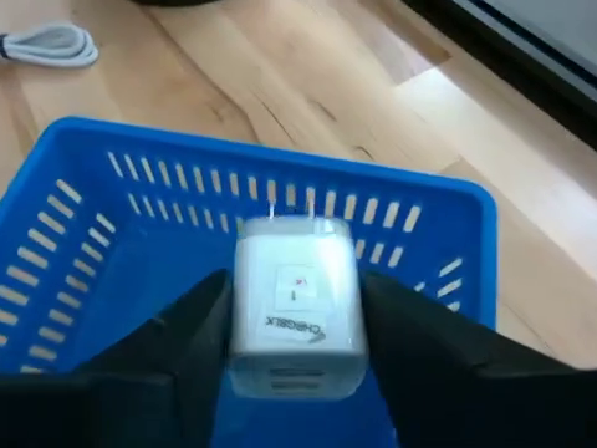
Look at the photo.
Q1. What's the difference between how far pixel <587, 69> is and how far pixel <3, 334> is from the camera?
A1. Roughly 0.079 m.

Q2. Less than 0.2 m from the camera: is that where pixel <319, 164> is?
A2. yep

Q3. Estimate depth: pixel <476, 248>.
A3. Somewhere near 0.119 m.

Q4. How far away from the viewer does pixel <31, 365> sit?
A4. I'd estimate 0.137 m.

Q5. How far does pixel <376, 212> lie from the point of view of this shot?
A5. It's roughly 0.134 m from the lens.

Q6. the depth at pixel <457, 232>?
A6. 0.125 m.

